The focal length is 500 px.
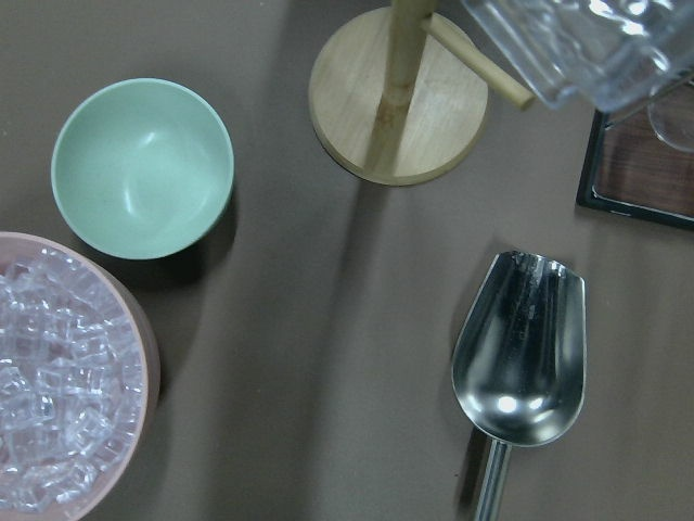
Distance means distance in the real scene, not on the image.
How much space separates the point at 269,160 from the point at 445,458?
0.282 meters

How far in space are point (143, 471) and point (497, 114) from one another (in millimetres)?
411

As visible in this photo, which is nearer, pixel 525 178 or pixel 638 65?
pixel 638 65

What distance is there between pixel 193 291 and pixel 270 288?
0.064 meters

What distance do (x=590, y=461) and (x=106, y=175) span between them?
0.447m

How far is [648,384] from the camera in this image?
1.306ft

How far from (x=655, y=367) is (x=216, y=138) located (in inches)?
15.30

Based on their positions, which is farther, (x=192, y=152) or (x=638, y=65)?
(x=192, y=152)

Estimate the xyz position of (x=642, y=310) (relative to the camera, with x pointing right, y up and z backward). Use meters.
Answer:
(0.237, -0.042, -0.403)

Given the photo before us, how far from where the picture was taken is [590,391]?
1.309 feet

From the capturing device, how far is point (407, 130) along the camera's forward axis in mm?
409

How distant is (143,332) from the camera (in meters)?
0.326

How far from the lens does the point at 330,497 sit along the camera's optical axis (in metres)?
0.398

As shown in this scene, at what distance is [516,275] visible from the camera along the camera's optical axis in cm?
39.3

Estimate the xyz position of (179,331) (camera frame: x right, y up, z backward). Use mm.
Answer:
(-138, -59, -411)

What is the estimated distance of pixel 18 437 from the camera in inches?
13.87

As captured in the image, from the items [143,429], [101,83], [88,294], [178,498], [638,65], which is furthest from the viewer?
[101,83]

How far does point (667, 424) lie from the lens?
0.395m

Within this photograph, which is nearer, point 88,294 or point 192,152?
point 88,294

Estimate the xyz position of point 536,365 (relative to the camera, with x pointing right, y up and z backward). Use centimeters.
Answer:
(14.1, -8.0, -37.6)

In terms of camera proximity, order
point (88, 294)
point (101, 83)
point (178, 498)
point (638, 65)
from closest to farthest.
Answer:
point (638, 65) → point (88, 294) → point (178, 498) → point (101, 83)

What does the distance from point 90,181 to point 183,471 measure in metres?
0.242

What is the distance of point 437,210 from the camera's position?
1.360 feet
